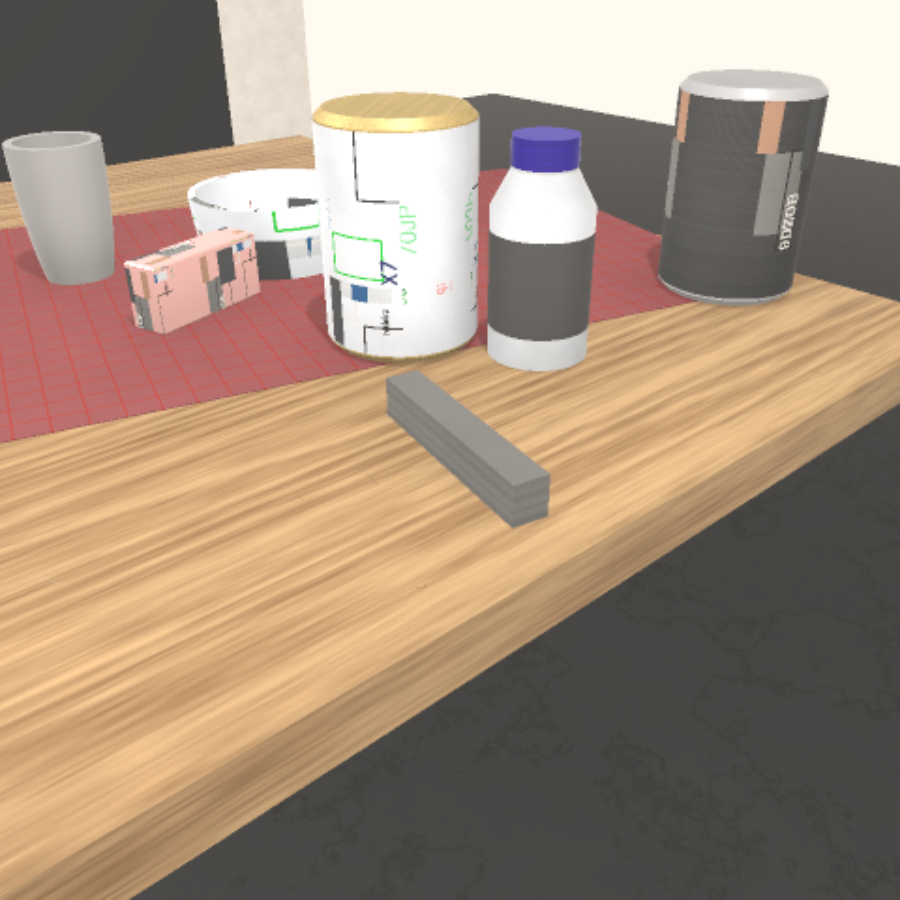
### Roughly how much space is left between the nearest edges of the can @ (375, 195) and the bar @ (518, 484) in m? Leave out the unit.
0.040

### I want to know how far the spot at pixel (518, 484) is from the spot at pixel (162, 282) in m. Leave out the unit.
0.238

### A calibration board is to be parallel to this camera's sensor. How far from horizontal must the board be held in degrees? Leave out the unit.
60

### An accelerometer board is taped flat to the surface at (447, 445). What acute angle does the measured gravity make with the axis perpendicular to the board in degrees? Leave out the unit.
89

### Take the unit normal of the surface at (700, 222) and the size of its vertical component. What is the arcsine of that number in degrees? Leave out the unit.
0

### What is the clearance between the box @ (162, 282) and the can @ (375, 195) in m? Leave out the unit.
0.065

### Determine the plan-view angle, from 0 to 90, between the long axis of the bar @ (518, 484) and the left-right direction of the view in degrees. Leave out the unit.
60

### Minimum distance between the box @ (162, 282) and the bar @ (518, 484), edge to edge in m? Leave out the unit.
0.145

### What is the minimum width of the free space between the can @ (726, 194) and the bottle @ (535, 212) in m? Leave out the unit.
0.085

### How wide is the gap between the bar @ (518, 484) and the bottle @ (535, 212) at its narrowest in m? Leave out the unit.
0.056

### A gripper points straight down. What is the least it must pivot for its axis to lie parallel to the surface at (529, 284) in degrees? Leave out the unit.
0

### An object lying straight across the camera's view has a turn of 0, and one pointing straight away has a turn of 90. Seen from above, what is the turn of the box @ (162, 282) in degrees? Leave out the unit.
58

